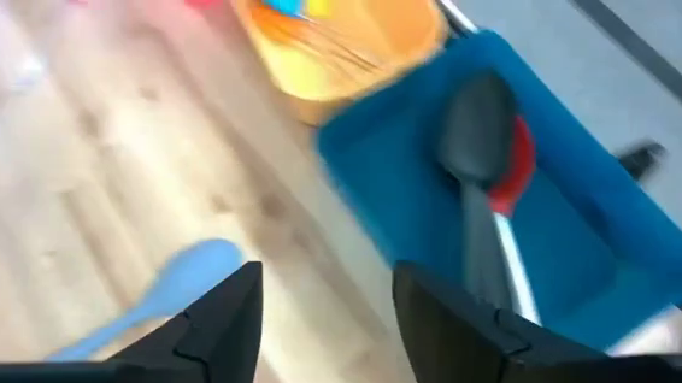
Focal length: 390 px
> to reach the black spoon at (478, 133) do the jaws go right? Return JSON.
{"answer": true}
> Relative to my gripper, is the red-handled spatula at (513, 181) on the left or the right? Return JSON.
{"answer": "right"}
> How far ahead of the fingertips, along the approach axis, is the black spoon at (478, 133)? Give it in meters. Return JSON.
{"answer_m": 0.242}
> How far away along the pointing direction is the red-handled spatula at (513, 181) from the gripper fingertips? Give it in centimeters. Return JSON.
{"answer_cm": 23.2}
